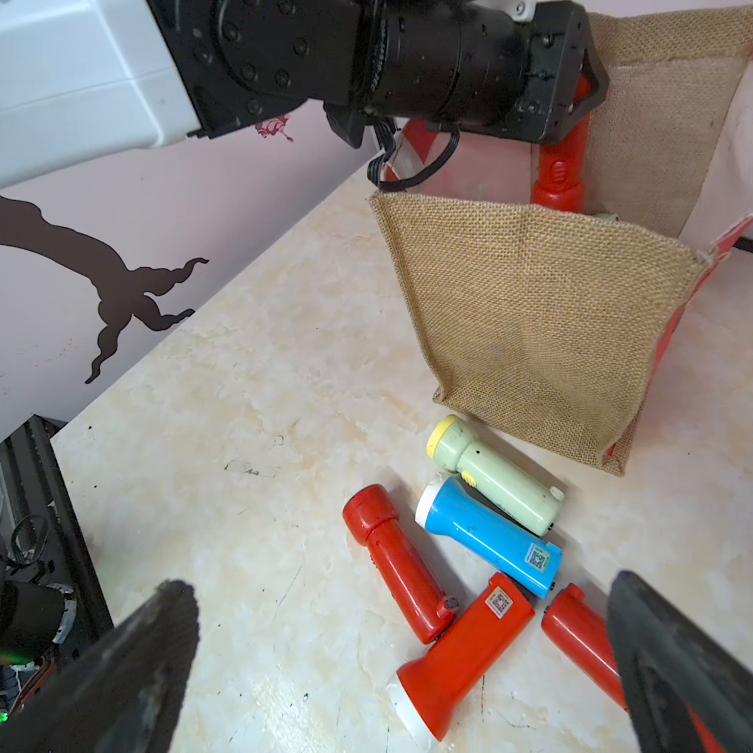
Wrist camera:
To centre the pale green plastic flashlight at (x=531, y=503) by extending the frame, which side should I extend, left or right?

right

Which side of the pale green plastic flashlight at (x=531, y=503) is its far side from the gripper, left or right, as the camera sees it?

right

